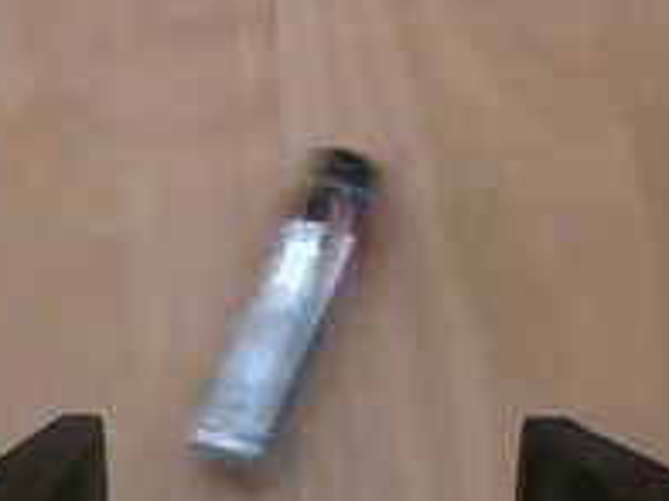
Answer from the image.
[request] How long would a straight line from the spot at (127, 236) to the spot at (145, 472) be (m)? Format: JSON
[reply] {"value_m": 0.034}
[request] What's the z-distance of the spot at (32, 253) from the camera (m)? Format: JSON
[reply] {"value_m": 0.151}
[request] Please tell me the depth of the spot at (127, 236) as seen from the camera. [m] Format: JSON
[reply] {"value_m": 0.152}
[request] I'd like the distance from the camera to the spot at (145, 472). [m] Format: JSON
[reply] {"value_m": 0.134}
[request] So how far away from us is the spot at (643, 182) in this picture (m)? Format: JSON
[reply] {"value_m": 0.153}
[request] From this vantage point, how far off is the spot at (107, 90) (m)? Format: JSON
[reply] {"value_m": 0.165}
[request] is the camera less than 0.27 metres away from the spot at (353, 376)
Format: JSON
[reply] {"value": true}
